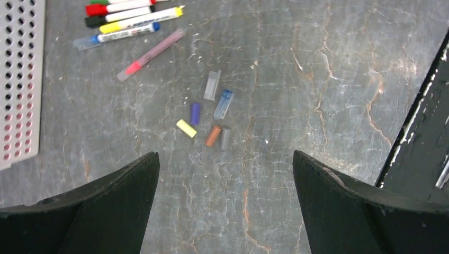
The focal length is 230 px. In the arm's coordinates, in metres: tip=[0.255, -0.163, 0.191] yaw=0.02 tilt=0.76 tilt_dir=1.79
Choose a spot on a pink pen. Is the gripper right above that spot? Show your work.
Pink pen: pixel (150, 54)
Going straight down, the gripper lands at: (250, 122)
Offset right in the image ≈ -0.138 m
Offset up in the image ≈ 0.097 m
Image right, in the arm's axes = (cos(yaw), sin(yaw)) = (cos(0.02), sin(0.02)) = (1.000, 0.020)
Image up, in the arm's axes = (-sin(yaw), cos(yaw)) = (-0.020, 1.000)
Move = offset right * image right + offset up * image up = -0.138 * (1.000, 0.020) + 0.097 * (-0.020, 1.000) = (-0.140, 0.094) m
New position = tip + move = (0.255, -0.163) + (-0.140, 0.094) = (0.115, -0.069) m
Distance to move = sqrt((-0.140)^2 + 0.094^2) = 0.169 m
Lined up (within 0.02 m)? 0.169 >= 0.02, so no
